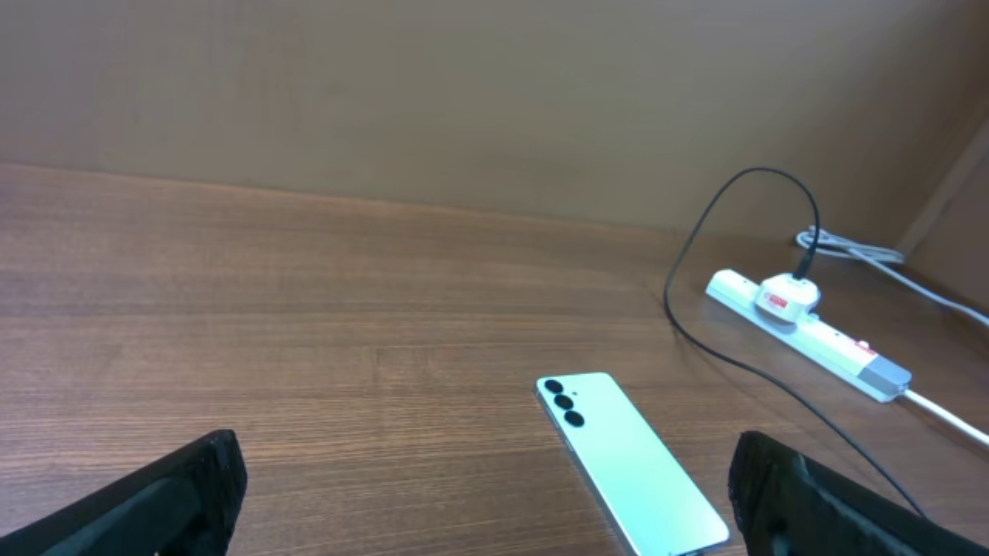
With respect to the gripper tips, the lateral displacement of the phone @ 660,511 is 0.100 meters right.
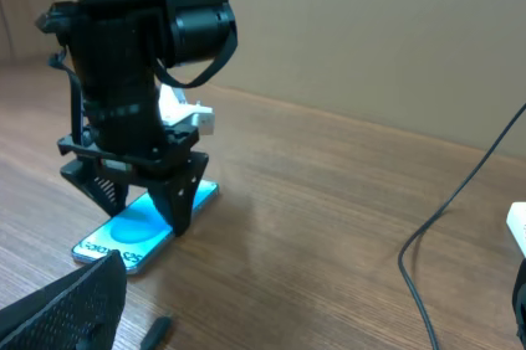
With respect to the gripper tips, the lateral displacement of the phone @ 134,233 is 0.171 meters left.
